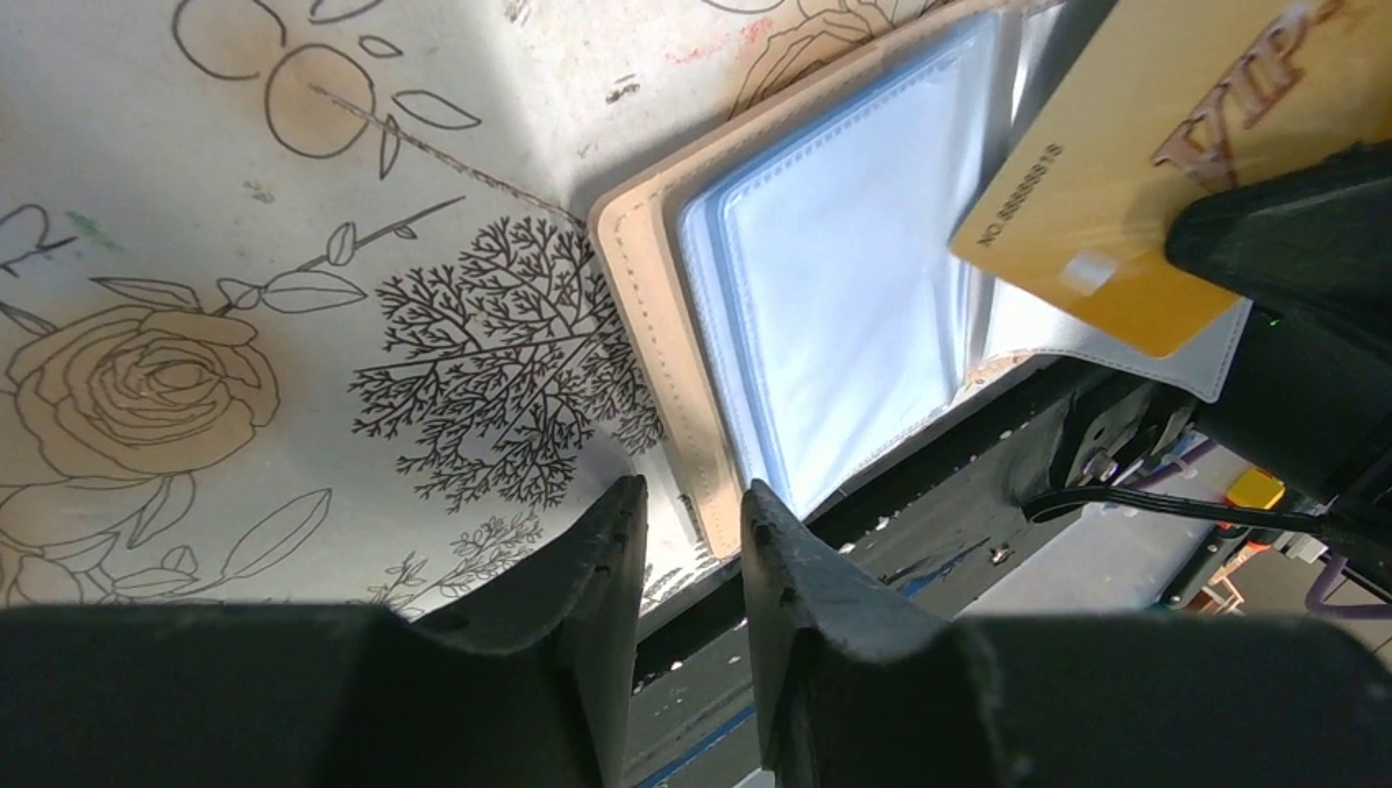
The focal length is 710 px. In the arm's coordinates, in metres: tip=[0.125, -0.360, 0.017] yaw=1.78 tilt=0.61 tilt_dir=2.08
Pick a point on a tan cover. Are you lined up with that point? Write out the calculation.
Tan cover: pixel (631, 214)
Spot straight below the gripper: (684, 485)
Offset right in the image ≈ -0.009 m
Offset up in the image ≈ 0.064 m
Image right, in the arm's axes = (cos(yaw), sin(yaw)) = (cos(1.78), sin(1.78)) = (-0.208, 0.978)
Image up, in the arm's axes = (-sin(yaw), cos(yaw)) = (-0.978, -0.208)
Move = offset right × image right + offset up × image up = -0.009 × (-0.208, 0.978) + 0.064 × (-0.978, -0.208) = (-0.061, -0.022) m
Target = tip + move = (0.125, -0.360) + (-0.061, -0.022) = (0.064, -0.382) m
Distance to move = √((-0.061)² + (-0.022)²) = 0.065 m
Lined up (within 0.02 m)? 0.065 ≥ 0.02, so no
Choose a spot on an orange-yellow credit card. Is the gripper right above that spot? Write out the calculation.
Orange-yellow credit card: pixel (1215, 91)
Spot straight below the gripper: (684, 485)
Offset right in the image ≈ 0.088 m
Offset up in the image ≈ 0.074 m
Image right, in the arm's axes = (cos(yaw), sin(yaw)) = (cos(1.78), sin(1.78)) = (-0.208, 0.978)
Image up, in the arm's axes = (-sin(yaw), cos(yaw)) = (-0.978, -0.208)
Move = offset right × image right + offset up × image up = 0.088 × (-0.208, 0.978) + 0.074 × (-0.978, -0.208) = (-0.091, 0.071) m
Target = tip + move = (0.125, -0.360) + (-0.091, 0.071) = (0.034, -0.289) m
Distance to move = √((-0.091)² + 0.071²) = 0.115 m
Lined up (within 0.02 m)? 0.115 ≥ 0.02, so no
